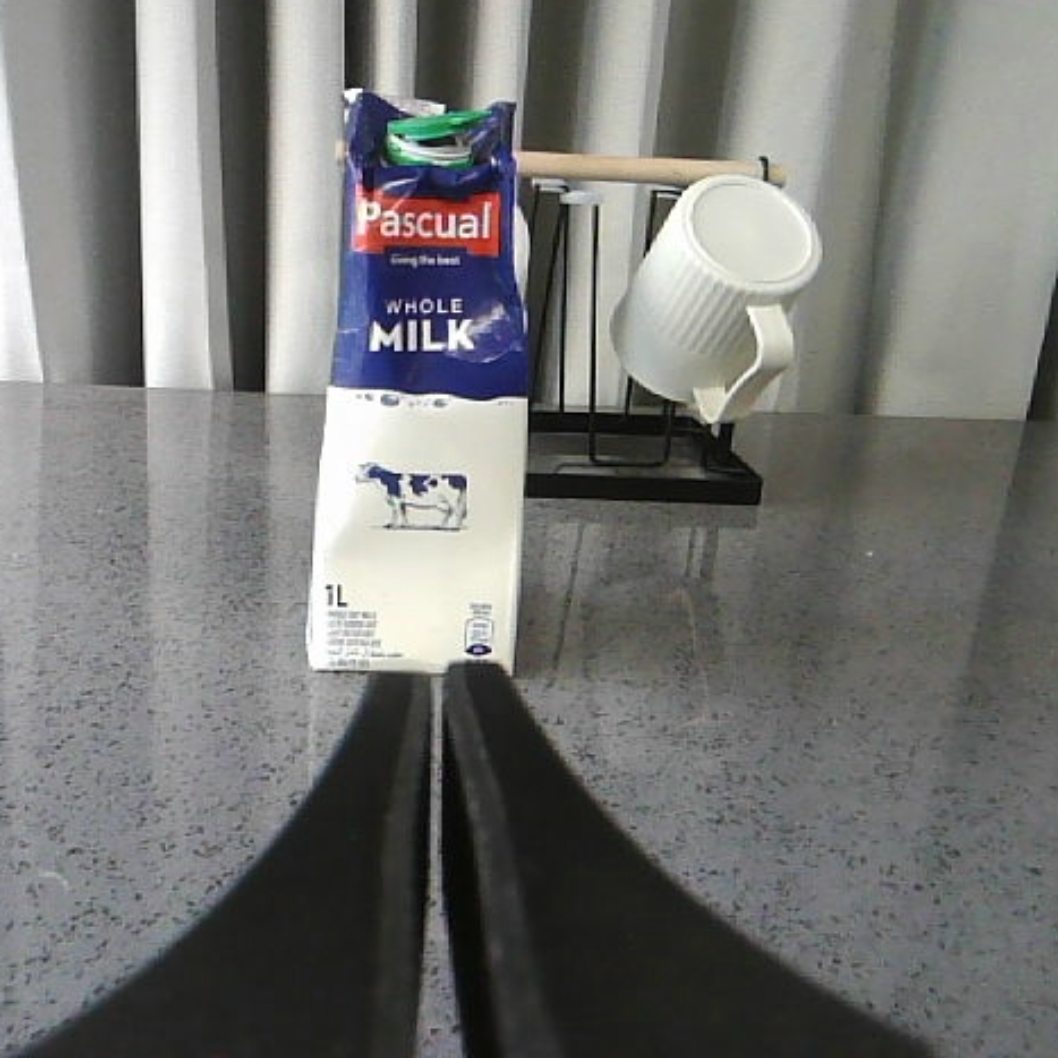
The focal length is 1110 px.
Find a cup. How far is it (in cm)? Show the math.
Position in the image: (698, 322)
Edge pixels: (667, 396), (783, 194)
Apparent span = √((783 − 667)² + (396 − 194)²) = 233 px
Physical span ≈ 11.7 cm
Distance from the camera = focal length × physical span ÷ apparent span = 1110 × 11.7 ÷ 233 = 55.7 cm
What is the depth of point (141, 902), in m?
0.287
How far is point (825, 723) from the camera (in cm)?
39.1
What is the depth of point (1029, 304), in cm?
79.4
